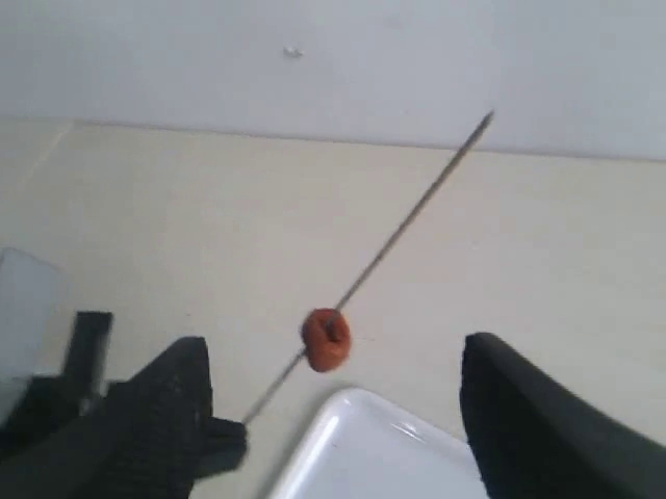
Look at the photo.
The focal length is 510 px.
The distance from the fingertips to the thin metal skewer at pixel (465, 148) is 38.8 centimetres.
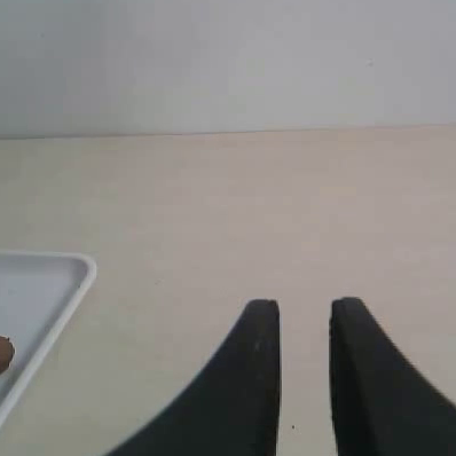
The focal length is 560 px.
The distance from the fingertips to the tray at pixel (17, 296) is 37.9 centimetres.
